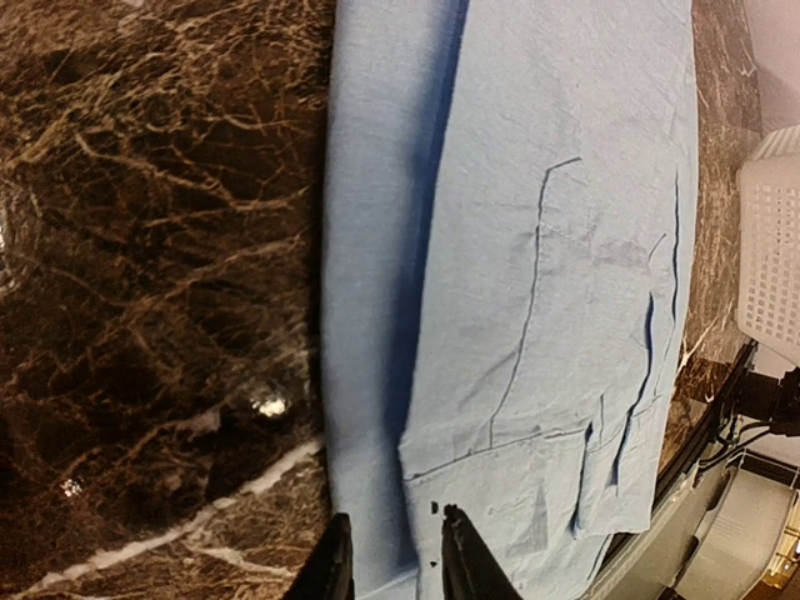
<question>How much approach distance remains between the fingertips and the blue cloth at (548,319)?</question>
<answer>8.0 cm</answer>
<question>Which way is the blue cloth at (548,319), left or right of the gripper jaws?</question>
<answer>Right</answer>
